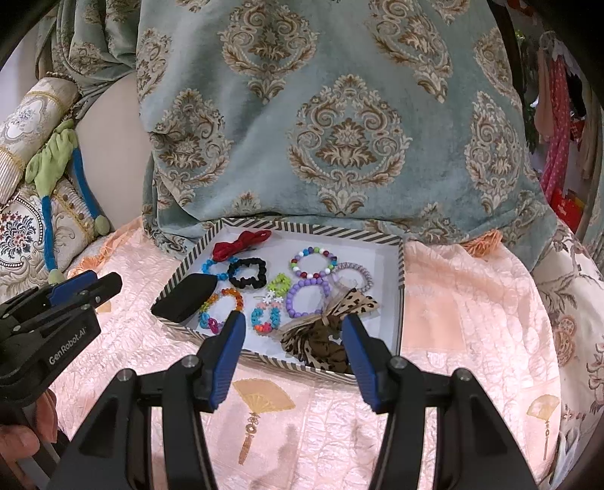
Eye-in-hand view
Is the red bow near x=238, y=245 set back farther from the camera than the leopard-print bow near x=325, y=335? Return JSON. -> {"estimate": true}
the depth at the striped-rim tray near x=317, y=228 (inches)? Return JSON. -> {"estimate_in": 14.8}
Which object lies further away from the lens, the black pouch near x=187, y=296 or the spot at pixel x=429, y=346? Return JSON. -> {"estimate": "black pouch near x=187, y=296"}
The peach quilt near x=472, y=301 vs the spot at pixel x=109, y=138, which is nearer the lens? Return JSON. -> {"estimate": "peach quilt near x=472, y=301"}
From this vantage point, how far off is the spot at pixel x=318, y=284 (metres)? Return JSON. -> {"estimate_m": 0.327}
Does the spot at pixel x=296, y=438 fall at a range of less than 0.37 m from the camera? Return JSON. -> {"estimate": true}
